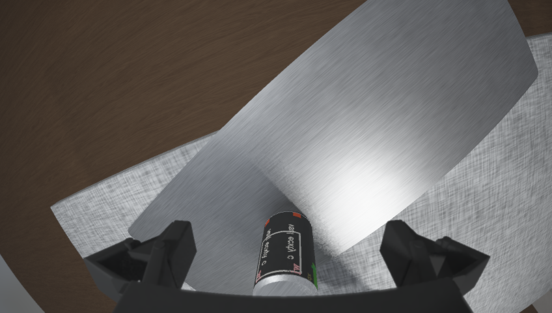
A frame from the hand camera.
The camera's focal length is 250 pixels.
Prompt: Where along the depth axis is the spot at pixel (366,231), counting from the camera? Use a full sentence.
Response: The camera sees the spot at pixel (366,231) at a depth of 33.3 cm.

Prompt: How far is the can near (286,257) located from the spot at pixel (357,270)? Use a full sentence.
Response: The straight-line distance between the can near (286,257) and the spot at pixel (357,270) is 18.9 cm.

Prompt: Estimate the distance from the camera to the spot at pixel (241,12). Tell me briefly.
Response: The spot at pixel (241,12) sits 92.0 cm from the camera.

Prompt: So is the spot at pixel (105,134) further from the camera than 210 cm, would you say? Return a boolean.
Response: false

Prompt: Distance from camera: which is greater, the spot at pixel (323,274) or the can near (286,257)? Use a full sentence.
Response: Ranking the spot at pixel (323,274) and the can near (286,257) by depth, the farther comes out as the spot at pixel (323,274).

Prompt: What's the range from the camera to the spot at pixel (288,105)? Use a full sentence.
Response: The spot at pixel (288,105) is at a depth of 28.3 cm.

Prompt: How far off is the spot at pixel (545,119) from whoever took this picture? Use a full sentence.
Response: The depth at the spot at pixel (545,119) is 25.3 cm.

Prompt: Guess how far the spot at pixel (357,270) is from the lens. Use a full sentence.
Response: The spot at pixel (357,270) lies at roughly 36.2 cm from the camera.

